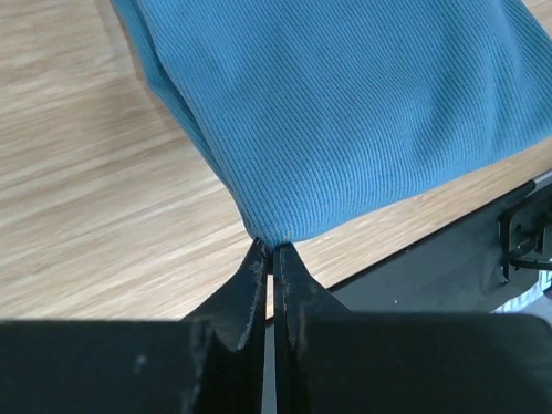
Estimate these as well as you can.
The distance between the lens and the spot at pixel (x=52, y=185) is 19.4 cm.
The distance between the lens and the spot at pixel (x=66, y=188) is 19.7 cm.
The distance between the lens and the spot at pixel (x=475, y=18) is 15.9 cm.
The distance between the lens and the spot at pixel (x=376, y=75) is 15.3 cm.
